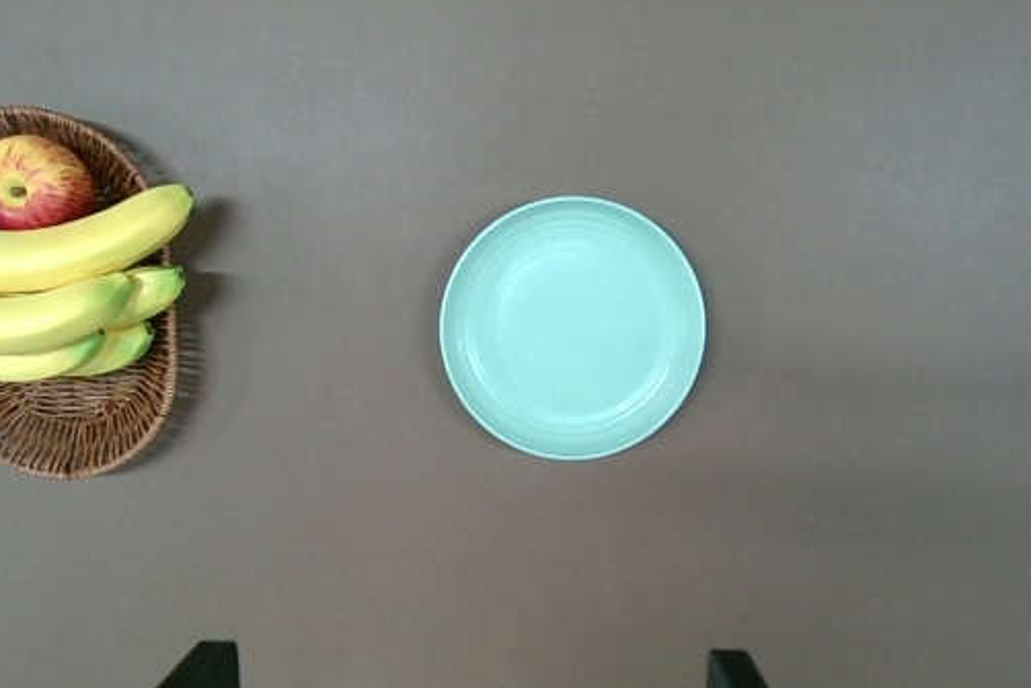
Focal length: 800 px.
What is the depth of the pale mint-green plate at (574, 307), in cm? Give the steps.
True span ≈ 19.9 cm
Edges: (440, 328), (705, 328)
Span in the image = 705 - 440 = 265 px
Distance = focal length × true span / span in the image = 800 × 19.9 / 265 = 60.1 cm
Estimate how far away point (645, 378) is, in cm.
61.9
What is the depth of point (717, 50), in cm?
57.8
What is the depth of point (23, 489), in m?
0.667
